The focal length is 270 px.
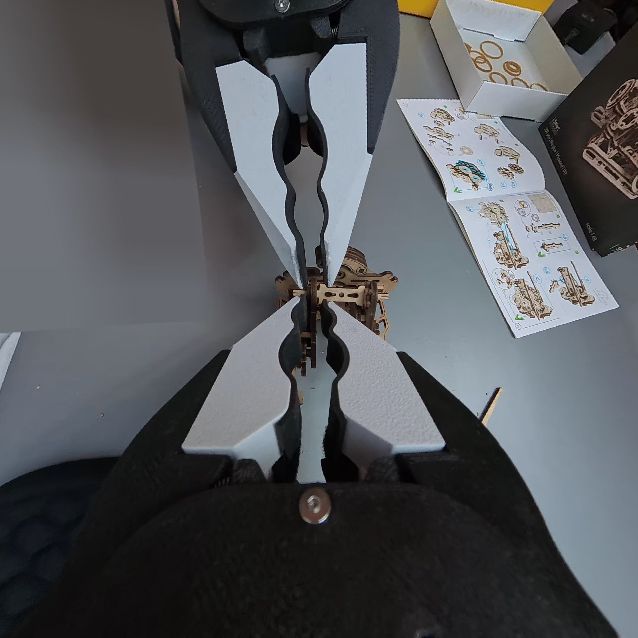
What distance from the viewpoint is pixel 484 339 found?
0.238m

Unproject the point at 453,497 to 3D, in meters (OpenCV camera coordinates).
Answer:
(0.027, 0.036, 0.055)

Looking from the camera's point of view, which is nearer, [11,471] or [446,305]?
[11,471]

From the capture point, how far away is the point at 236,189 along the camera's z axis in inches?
9.47

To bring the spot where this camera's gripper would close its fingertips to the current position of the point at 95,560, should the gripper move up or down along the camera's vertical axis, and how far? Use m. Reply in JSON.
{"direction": "down", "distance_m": 0.055}

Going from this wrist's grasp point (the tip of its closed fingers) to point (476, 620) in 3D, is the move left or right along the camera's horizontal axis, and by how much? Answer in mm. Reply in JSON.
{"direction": "right", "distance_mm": 24}

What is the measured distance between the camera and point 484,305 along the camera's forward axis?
24.9cm

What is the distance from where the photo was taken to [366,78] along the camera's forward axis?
0.113m

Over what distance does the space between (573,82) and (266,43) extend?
485 millimetres

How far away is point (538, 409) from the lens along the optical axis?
0.737 ft

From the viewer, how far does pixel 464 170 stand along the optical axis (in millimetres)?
295

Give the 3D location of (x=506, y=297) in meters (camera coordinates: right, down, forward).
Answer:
(0.180, -0.021, 0.256)

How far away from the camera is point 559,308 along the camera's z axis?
0.863 feet

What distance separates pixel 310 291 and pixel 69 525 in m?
0.170

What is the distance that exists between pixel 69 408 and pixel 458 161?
0.408 meters

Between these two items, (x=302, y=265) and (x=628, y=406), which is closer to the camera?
(x=302, y=265)

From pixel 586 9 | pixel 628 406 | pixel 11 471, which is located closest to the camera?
pixel 11 471

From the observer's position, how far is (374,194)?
0.269 meters

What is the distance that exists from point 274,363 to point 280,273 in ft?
0.477

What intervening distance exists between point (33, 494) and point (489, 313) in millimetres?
337

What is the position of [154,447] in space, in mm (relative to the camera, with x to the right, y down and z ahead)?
(-39, 31, 64)

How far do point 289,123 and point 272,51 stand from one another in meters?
0.027

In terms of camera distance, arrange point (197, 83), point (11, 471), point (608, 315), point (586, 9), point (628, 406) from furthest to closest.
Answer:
point (586, 9) > point (608, 315) > point (628, 406) > point (11, 471) > point (197, 83)

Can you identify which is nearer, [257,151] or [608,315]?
[257,151]

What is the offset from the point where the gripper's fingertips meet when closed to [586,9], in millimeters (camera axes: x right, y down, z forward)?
(445, -499, 290)

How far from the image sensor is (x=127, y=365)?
0.180 metres

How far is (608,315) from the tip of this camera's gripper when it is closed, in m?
0.319
